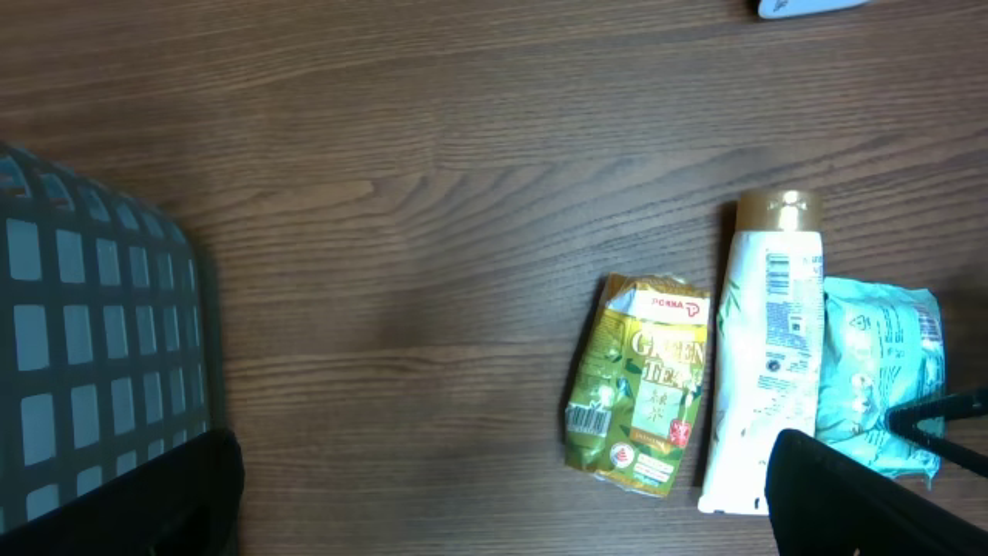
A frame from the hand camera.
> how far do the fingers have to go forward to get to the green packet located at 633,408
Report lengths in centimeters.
17.3 centimeters.
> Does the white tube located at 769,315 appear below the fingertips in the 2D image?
No.
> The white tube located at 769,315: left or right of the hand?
Right.
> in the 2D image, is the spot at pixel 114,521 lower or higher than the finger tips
Lower.
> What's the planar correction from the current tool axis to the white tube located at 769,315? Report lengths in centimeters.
Right 16.7 centimeters and down 8.2 centimeters.
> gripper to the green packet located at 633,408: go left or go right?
Right.
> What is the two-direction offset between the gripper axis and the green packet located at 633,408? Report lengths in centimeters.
Right 8.5 centimeters and down 13.6 centimeters.
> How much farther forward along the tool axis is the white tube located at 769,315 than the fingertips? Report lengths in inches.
7.7 inches.
